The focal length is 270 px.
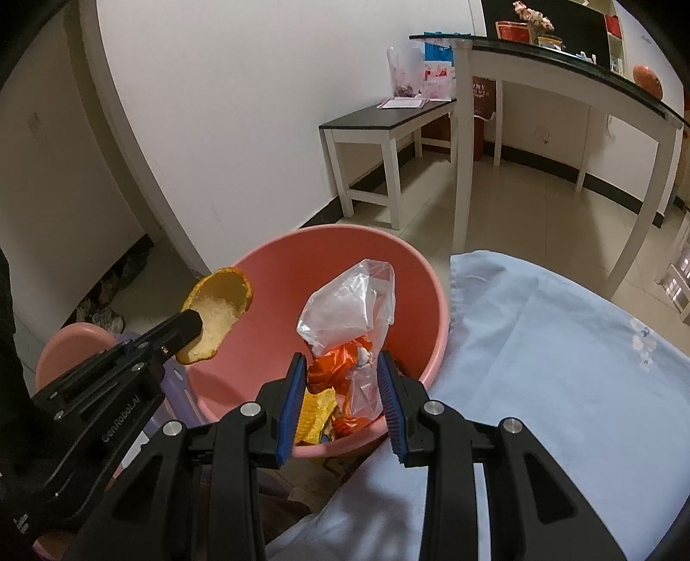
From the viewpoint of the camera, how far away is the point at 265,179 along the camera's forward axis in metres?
0.806

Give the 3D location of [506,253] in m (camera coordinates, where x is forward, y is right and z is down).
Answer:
(0.891, 0.637, -0.157)

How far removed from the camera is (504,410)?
0.153m

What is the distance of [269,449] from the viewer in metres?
0.064

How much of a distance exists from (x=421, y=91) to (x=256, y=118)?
3.261 ft

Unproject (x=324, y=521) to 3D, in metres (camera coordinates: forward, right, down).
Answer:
(0.127, -0.012, 0.150)

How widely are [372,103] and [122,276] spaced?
1799 mm

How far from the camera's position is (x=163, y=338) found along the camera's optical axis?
0.123 meters

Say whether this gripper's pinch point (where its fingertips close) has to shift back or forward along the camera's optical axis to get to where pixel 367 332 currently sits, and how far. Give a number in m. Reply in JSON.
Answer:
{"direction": "back", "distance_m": 0.018}

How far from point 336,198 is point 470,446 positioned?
46.29 inches

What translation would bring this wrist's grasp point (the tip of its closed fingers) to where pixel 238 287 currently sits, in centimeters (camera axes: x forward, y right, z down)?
(2.5, -6.5, -4.0)

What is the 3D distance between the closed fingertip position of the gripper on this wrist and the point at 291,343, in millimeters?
229

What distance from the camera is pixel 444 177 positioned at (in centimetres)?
132.3

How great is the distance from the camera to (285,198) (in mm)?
912

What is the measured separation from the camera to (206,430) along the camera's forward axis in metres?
0.070

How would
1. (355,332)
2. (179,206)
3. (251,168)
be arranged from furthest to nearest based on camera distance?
1. (251,168)
2. (179,206)
3. (355,332)

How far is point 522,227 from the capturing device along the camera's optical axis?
3.176 feet

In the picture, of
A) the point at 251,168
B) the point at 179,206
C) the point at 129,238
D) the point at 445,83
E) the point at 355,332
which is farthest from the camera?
the point at 129,238

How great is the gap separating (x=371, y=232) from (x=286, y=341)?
0.592 ft

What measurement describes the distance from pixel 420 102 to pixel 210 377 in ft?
4.520

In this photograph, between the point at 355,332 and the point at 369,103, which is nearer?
the point at 355,332

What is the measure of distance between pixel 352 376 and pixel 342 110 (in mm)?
1168

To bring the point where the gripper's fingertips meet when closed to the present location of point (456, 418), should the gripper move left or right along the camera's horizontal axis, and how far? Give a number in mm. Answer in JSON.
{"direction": "right", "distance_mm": 35}

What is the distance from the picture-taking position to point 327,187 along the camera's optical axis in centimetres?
106.8

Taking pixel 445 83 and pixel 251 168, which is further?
pixel 445 83

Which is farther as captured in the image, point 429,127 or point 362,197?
point 429,127

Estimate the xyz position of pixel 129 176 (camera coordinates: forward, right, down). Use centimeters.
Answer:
(116.8, -137.1, -75.2)
